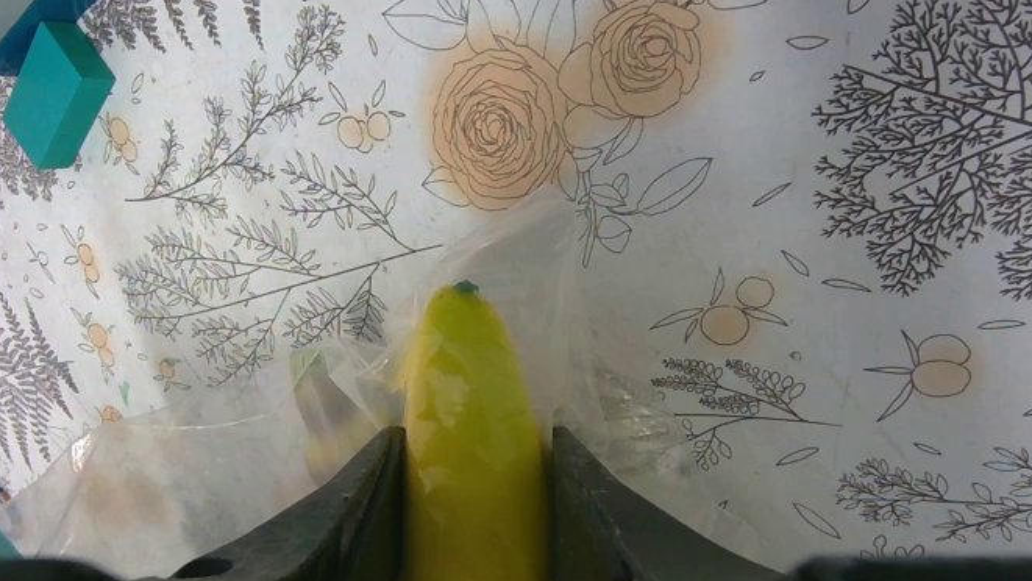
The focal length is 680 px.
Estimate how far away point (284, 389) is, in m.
0.248
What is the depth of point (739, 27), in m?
0.145
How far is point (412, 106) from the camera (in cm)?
18.7
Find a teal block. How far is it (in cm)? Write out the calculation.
Location: (66, 78)
Edge pixels: (17, 79), (97, 113)
Span in the image = sqrt((97 - 17)^2 + (113 - 79)^2) = 87 px
Real span: about 3.0 cm
Depth = focal length * real span / span in the image = 680 * 3.0 / 87 = 23.4 cm
